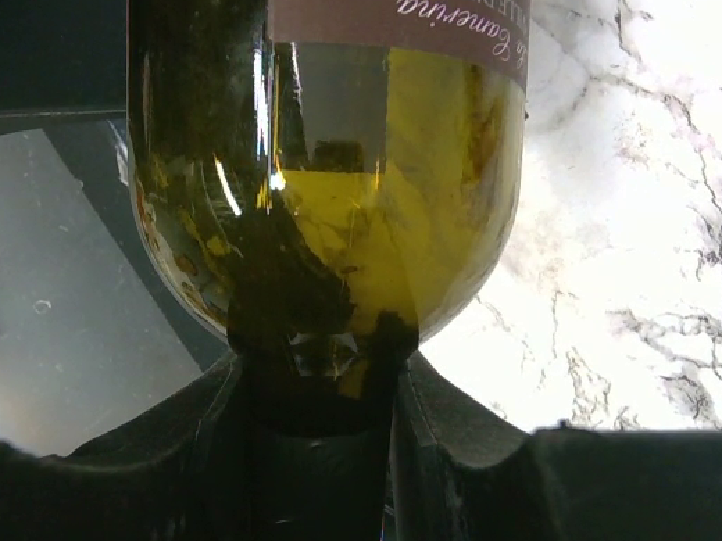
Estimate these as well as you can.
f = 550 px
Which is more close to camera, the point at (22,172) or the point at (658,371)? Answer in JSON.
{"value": "point at (658,371)"}

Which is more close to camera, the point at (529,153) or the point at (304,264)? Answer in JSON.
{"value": "point at (304,264)"}

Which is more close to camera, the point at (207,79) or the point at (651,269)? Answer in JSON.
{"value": "point at (207,79)"}

